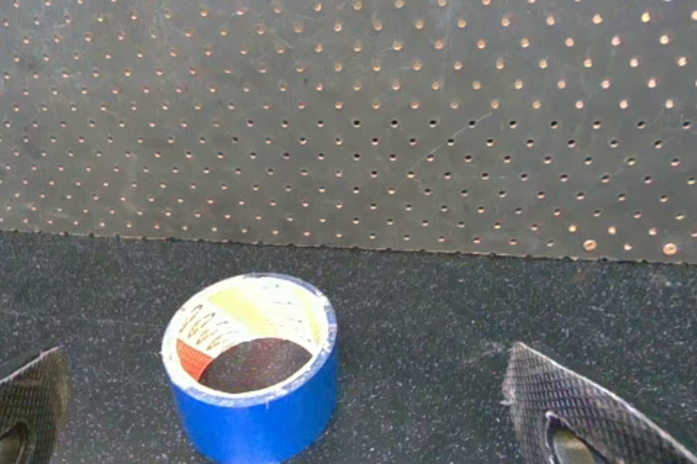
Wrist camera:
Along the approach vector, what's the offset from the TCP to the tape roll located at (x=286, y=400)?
about 7.6 centimetres
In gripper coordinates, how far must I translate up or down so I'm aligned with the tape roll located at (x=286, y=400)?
down 10.7 centimetres
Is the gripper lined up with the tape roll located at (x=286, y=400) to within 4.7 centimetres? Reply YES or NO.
NO
